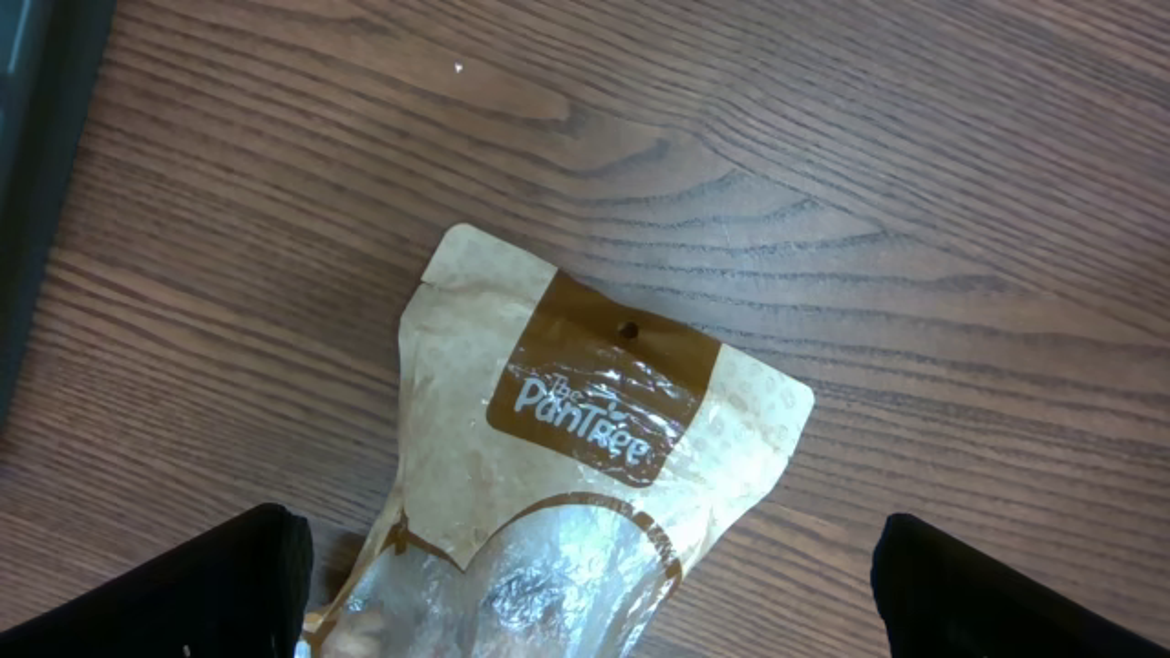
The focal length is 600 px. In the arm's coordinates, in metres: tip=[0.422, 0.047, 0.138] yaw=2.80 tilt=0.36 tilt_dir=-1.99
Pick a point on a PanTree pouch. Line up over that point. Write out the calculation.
PanTree pouch: pixel (598, 430)
Going straight down, the gripper lands at: (575, 391)
Offset right in the picture ≈ 0.009 m
Offset up in the picture ≈ -0.015 m
Picture right, in the arm's axes = (cos(yaw), sin(yaw)) = (cos(2.80), sin(2.80)) = (-0.942, 0.335)
Picture up, in the arm's axes = (-sin(yaw), cos(yaw)) = (-0.335, -0.942)
Move = offset right × picture right + offset up × picture up = 0.009 × (-0.942, 0.335) + (-0.015) × (-0.335, -0.942) = (-0.003, 0.017) m
Target = tip + move = (0.422, 0.047) + (-0.003, 0.017) = (0.419, 0.064) m
Distance to move = √((-0.003)² + 0.017²) = 0.017 m
Lined up to begin with (within 0.02 m)? 0.017 < 0.02, so yes
